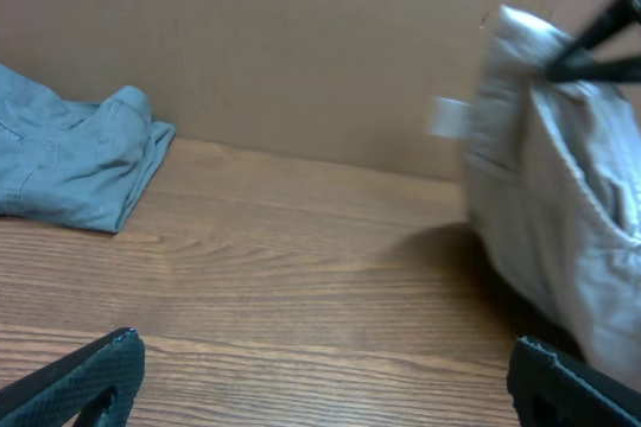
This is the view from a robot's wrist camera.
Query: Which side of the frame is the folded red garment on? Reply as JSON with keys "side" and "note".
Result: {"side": "left", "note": "the folded garment is blue, not red"}
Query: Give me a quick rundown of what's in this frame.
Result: A wood-grain surface with a plain brown panel behind it. A folded blue garment lies at the left, and a pale, blurry piece of fabric is held up at the right by something dark. Two black gripper fingertips show at the bottom corners.
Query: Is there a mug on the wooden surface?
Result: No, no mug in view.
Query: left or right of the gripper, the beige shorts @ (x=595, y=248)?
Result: right
